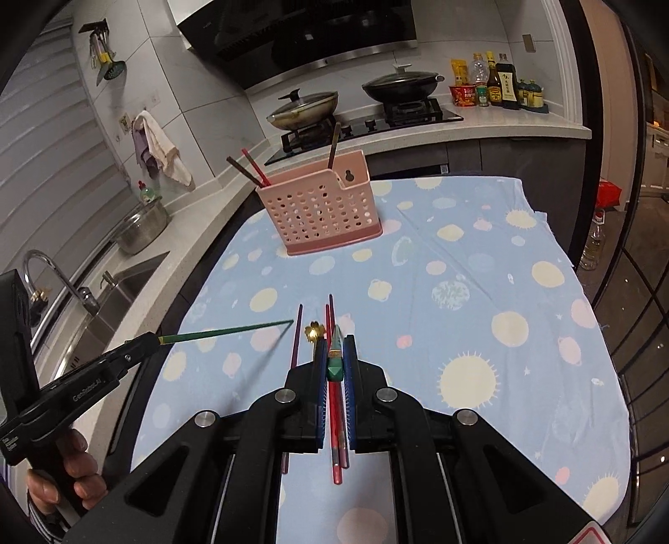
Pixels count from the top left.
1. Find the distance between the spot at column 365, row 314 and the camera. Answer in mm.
337 mm
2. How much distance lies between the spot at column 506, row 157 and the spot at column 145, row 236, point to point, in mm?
1305 mm
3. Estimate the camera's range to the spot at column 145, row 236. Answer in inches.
29.5 in
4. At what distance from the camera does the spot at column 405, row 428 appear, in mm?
60 mm
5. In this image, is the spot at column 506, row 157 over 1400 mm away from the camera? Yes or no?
No
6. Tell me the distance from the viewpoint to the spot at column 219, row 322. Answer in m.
0.416 m
